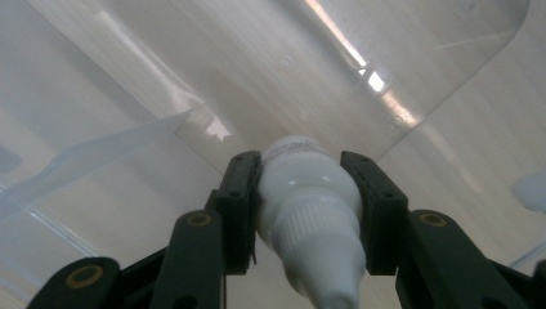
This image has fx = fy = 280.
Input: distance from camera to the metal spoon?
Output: I can't find the metal spoon in this picture.
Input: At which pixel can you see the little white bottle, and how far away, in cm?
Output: 308,198, 7.1 cm
